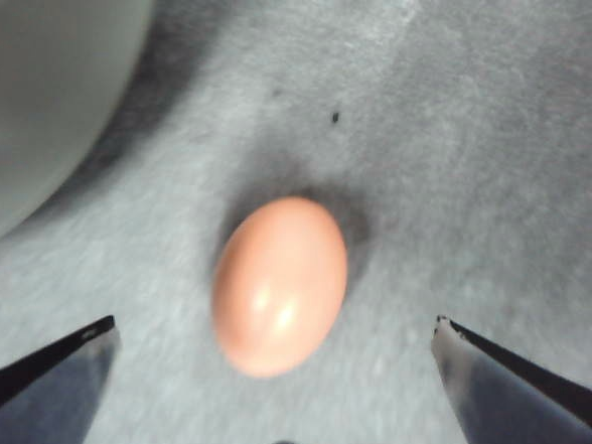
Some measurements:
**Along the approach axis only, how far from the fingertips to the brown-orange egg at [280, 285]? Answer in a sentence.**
Moving straight along its axis, the tool tip reaches the level of the brown-orange egg at [280, 285] after 9 millimetres.

